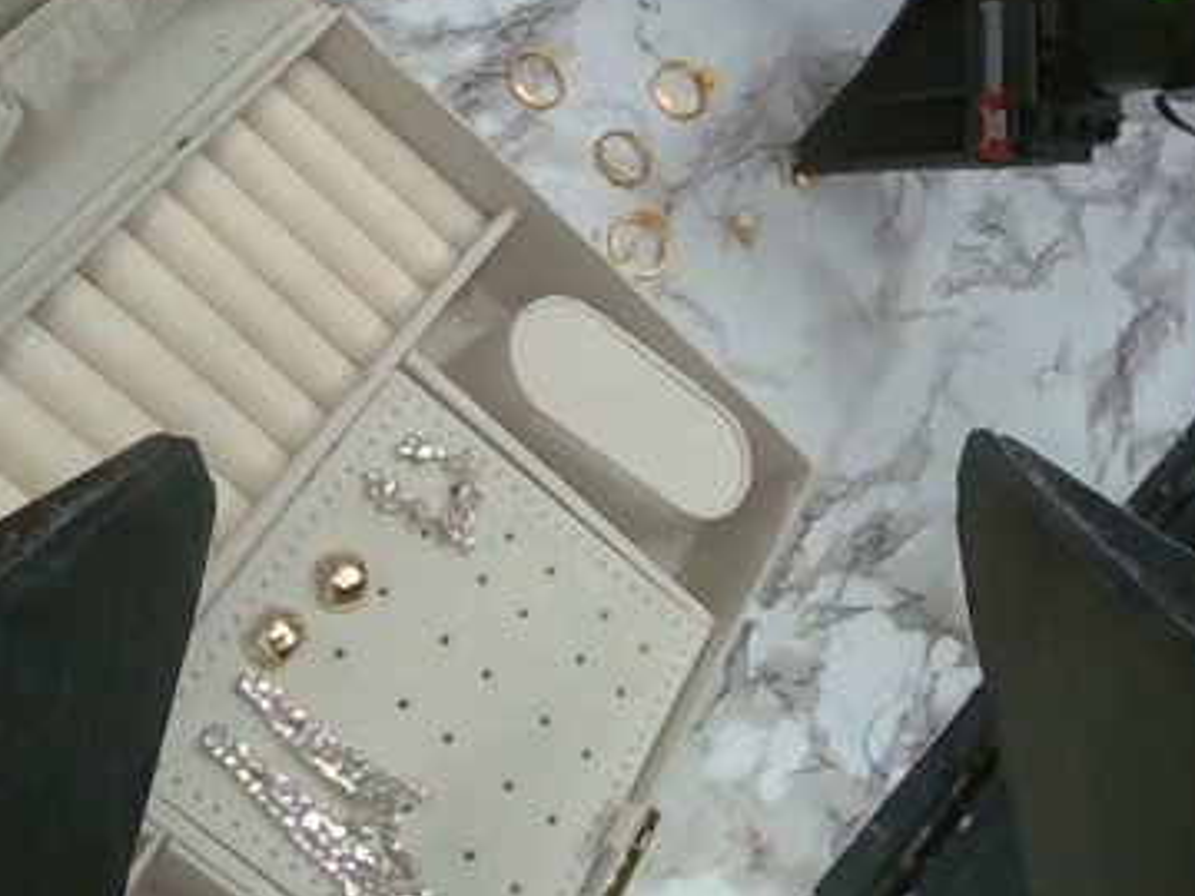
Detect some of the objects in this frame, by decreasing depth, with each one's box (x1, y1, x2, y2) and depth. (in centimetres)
1. gold ring: [508, 46, 568, 113], 47.0 cm
2. silver rhinestone earring: [362, 435, 481, 554], 31.1 cm
3. gold stud earring: [315, 551, 368, 614], 29.2 cm
4. silver rhinestone earring: [236, 674, 428, 823], 27.8 cm

